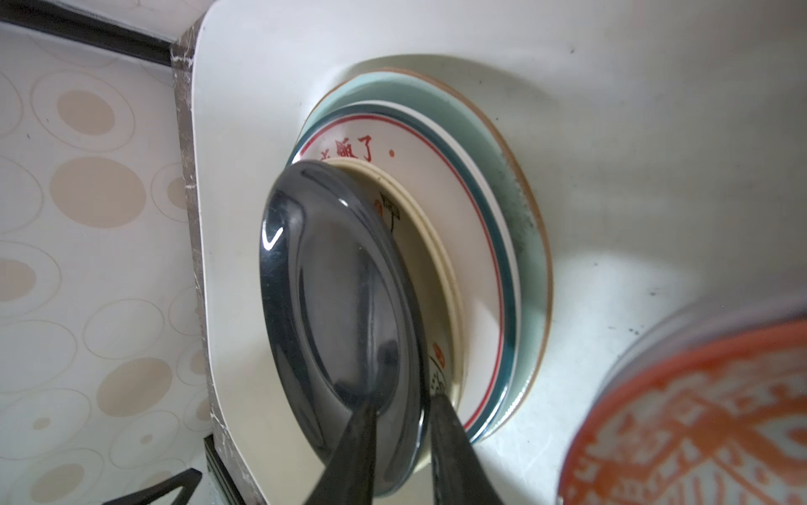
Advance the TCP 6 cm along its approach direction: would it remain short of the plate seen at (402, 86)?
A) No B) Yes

B) Yes

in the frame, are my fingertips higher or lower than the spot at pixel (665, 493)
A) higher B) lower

A) higher

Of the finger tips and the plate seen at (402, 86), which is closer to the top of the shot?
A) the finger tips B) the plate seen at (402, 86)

B) the plate seen at (402, 86)

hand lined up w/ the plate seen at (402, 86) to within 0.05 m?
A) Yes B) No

B) No

